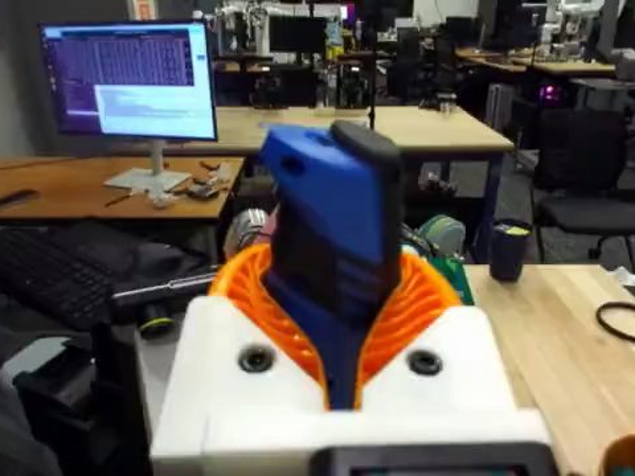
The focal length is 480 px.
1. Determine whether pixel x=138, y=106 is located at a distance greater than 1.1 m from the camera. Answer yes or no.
yes
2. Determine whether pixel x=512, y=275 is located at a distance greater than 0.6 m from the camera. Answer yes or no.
yes
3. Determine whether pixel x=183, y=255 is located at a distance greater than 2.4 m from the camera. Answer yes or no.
no
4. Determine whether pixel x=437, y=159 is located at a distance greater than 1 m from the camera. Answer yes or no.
yes
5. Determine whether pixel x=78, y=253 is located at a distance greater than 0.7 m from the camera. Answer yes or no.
yes
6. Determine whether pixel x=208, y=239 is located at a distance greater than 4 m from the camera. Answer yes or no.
no
